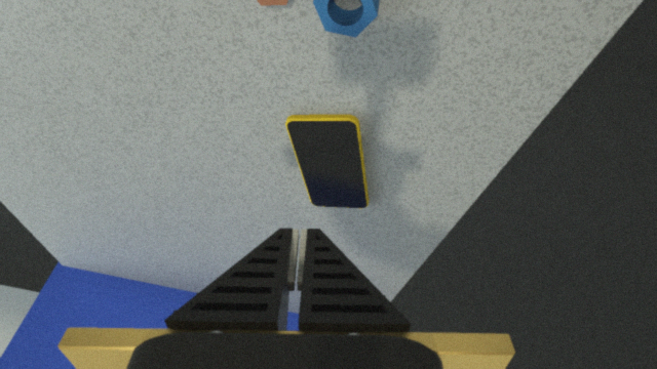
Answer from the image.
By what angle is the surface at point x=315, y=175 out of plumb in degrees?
90
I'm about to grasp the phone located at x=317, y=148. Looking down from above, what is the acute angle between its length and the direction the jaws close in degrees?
81
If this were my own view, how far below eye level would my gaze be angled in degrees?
36
